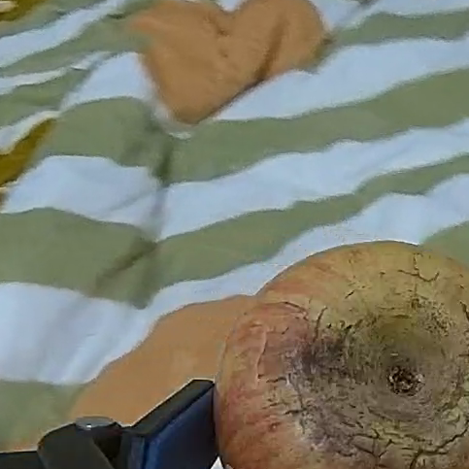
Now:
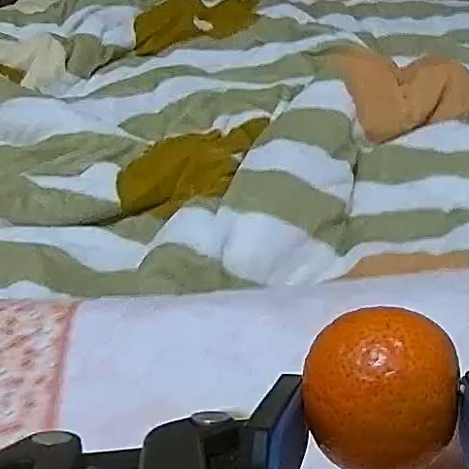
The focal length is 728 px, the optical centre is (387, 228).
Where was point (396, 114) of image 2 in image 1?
[213, 80]
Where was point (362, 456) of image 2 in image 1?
moved
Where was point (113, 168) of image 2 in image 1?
out of view
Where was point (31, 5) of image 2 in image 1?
out of view
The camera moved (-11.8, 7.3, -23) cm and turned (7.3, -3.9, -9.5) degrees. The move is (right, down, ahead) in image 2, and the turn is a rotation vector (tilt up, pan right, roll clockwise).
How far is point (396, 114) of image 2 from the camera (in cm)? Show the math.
Match in image 1: (213, 80)
Lens distortion: too large to triangulate
Estimated depth ≈ 97.3 cm
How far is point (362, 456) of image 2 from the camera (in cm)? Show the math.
Match in image 1: it moved, so can't triangulate
Estimated depth ≈ 13.5 cm
